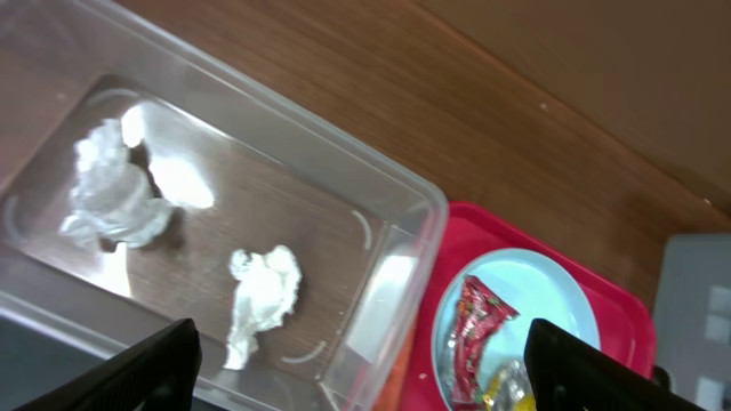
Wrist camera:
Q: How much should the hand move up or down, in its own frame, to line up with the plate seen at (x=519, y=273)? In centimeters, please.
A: down 15.6
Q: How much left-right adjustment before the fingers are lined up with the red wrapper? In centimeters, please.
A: right 11.0
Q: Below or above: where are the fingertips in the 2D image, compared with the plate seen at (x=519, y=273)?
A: below
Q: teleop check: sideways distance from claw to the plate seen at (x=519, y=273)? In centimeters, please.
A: right 15.7
